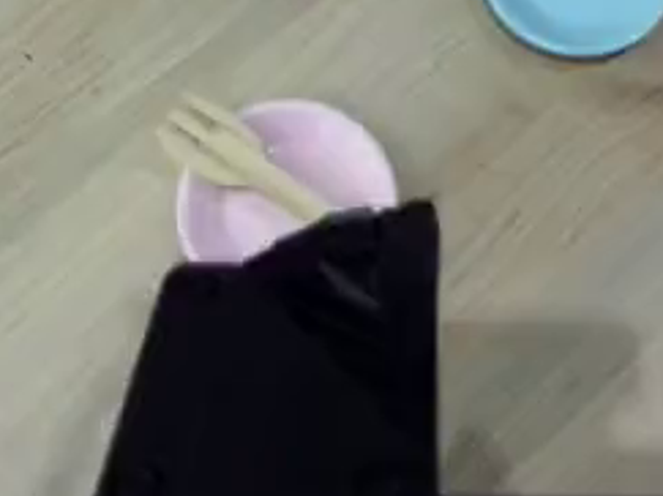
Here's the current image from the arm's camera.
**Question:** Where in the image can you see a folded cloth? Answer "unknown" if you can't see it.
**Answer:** unknown

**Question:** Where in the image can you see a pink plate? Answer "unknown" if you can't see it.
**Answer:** (336, 156)

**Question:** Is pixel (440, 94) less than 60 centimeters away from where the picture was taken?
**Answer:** yes

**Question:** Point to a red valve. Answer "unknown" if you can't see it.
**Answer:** unknown

